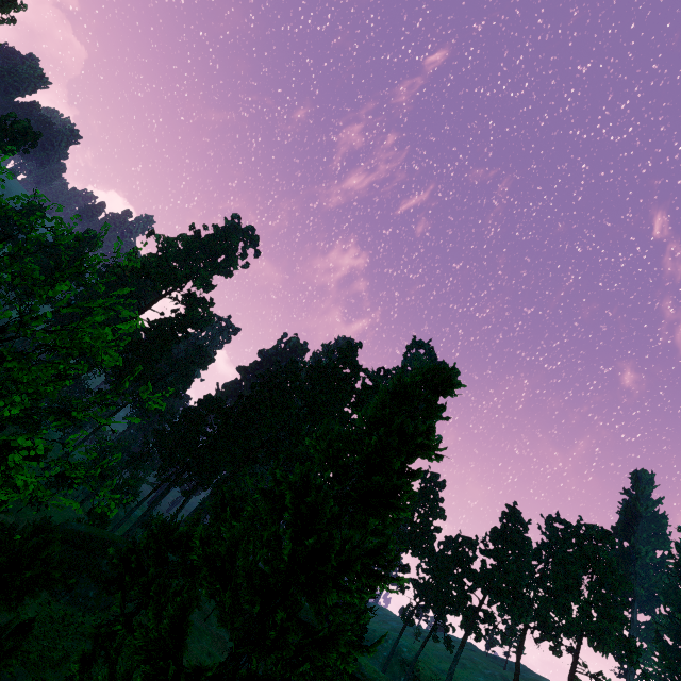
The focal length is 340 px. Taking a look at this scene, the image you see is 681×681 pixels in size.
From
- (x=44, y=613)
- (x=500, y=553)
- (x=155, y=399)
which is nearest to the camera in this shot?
(x=155, y=399)

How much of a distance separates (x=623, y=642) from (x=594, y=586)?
789 centimetres

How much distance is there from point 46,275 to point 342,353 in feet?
177

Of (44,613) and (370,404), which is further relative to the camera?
(44,613)

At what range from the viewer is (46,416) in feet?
159

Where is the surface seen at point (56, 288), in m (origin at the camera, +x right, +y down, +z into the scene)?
(-6.60, -1.20, 7.93)

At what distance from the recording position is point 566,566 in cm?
5441

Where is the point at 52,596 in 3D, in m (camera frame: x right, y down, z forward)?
(-21.83, 19.41, 25.83)

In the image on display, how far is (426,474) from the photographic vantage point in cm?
6562

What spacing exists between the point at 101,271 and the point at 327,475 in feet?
251

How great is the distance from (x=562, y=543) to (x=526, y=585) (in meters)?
10.4

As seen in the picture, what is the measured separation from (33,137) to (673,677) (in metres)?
157

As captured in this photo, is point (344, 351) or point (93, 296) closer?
point (344, 351)

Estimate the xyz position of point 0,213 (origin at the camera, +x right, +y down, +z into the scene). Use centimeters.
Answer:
(-879, -329, 880)

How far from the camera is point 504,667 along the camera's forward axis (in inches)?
2936

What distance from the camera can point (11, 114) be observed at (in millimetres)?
60969

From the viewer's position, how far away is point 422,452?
1525 cm

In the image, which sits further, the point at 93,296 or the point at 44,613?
the point at 93,296

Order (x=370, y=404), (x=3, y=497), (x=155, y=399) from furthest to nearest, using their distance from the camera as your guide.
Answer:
1. (x=370, y=404)
2. (x=155, y=399)
3. (x=3, y=497)

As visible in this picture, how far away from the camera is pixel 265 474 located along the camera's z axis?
7288 cm

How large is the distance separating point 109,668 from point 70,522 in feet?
86.0

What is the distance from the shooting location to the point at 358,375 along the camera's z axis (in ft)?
190

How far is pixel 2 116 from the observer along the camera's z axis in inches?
2373
